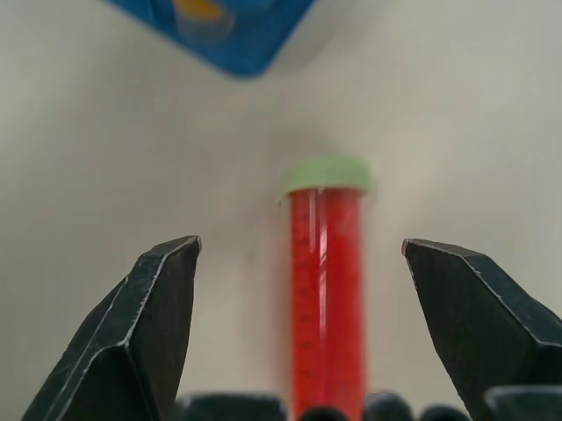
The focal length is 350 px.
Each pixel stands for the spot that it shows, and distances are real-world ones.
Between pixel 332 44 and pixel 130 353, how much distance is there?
171mm

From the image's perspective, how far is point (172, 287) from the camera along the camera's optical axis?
0.249ft

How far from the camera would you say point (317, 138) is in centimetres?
16.6

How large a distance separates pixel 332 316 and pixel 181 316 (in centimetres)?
7.0

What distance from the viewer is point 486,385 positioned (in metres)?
0.067

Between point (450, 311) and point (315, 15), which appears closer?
point (450, 311)

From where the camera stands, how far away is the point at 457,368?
75 mm

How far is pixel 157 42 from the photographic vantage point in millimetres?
165

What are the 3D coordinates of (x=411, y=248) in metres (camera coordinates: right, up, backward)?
(0.038, -0.011, -0.099)

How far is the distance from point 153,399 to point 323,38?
175 millimetres

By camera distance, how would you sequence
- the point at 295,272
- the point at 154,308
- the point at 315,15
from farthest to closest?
the point at 315,15 > the point at 295,272 > the point at 154,308

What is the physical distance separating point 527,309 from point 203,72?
0.514ft

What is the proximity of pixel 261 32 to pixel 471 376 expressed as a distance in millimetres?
156

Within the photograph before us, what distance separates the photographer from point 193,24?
14.7 cm

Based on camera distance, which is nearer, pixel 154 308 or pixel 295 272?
pixel 154 308

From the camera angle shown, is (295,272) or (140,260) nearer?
(140,260)

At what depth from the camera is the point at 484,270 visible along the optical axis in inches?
2.80

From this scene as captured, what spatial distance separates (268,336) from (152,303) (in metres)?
0.090

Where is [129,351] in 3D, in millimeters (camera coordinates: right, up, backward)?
(-25, -23, -57)

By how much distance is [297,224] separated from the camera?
138mm

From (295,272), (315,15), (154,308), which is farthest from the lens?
(315,15)

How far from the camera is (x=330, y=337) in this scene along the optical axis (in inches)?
5.19

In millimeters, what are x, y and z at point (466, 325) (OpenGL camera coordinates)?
(40, -24, -72)
